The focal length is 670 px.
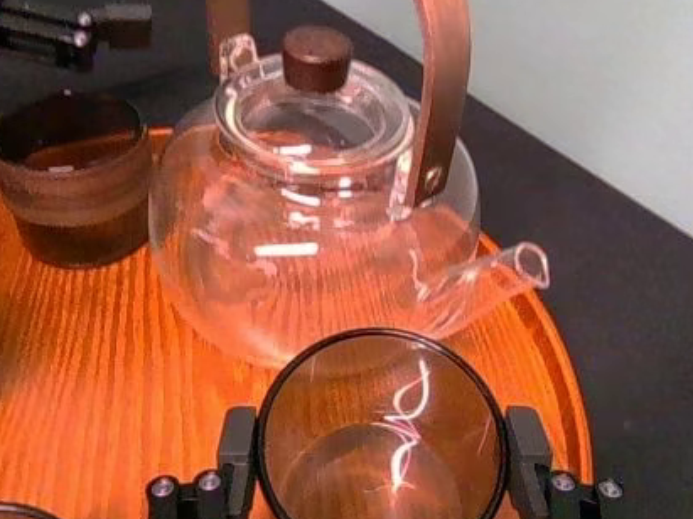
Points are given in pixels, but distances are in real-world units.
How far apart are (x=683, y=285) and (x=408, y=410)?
0.207 metres

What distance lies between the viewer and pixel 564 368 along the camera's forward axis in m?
0.278

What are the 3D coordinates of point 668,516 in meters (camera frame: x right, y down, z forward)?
(0.120, 0.096, 0.248)

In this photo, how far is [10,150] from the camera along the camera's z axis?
0.312 meters

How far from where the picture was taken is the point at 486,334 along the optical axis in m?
0.309

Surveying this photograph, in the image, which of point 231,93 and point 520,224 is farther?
point 520,224

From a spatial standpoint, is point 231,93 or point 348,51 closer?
point 348,51

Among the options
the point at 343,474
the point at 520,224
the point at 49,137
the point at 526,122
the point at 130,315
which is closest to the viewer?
the point at 343,474

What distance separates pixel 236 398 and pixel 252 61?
0.144m

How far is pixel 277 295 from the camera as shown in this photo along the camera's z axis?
25.2cm

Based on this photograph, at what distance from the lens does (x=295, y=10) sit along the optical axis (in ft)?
1.890

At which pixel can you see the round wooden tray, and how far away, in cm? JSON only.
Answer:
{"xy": [100, 322], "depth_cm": 30.0}

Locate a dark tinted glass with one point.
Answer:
[380, 449]

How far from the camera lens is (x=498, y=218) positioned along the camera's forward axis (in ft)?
1.222

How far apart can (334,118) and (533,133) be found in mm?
237

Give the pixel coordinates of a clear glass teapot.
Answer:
[302, 204]

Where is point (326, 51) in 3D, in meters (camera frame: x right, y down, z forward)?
(-0.007, -0.077, 0.242)

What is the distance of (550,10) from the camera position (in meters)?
0.396

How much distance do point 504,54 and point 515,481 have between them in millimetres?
343

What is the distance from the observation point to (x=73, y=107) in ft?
1.086
